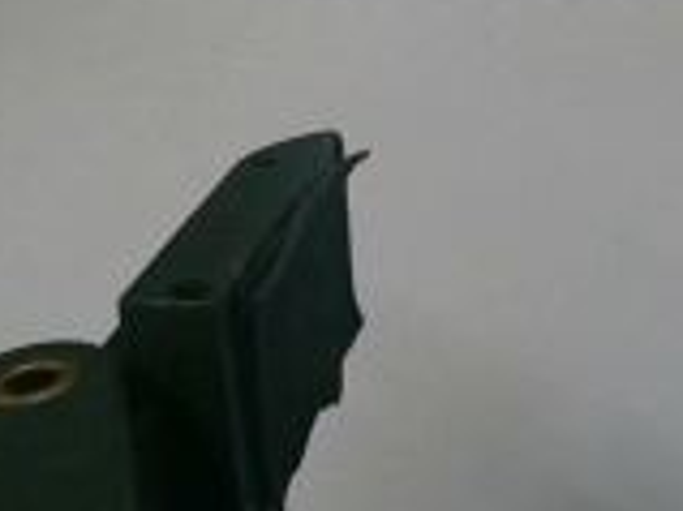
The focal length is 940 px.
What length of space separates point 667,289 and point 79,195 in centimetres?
12.6

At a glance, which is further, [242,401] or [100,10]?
[100,10]

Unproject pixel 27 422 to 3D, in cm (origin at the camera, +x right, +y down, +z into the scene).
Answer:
(-2.0, 1.1, 6.8)

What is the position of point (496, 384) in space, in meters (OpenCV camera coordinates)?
(0.025, 0.021, 0.151)

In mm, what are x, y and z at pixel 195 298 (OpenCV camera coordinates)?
(-10, 3, 74)

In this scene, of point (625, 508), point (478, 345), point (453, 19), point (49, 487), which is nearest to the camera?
point (49, 487)

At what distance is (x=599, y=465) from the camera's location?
13.6 cm

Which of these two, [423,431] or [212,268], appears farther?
[423,431]

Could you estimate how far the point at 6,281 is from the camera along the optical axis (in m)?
0.200

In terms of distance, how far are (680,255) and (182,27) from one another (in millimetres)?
152

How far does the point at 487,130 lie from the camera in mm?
195

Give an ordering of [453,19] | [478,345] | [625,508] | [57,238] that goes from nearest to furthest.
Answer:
[625,508] < [478,345] < [57,238] < [453,19]

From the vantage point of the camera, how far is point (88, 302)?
0.621 ft

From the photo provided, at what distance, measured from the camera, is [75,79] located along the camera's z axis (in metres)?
0.248

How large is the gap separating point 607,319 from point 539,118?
0.057 metres

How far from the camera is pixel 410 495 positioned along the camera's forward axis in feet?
0.465

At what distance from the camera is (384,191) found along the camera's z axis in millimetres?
191

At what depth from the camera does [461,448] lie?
0.475 feet

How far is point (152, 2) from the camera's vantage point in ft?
0.883

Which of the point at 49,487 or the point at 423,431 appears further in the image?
the point at 423,431

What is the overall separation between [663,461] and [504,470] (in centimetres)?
2.4

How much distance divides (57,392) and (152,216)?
0.134 meters

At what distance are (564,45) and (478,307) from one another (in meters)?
0.079
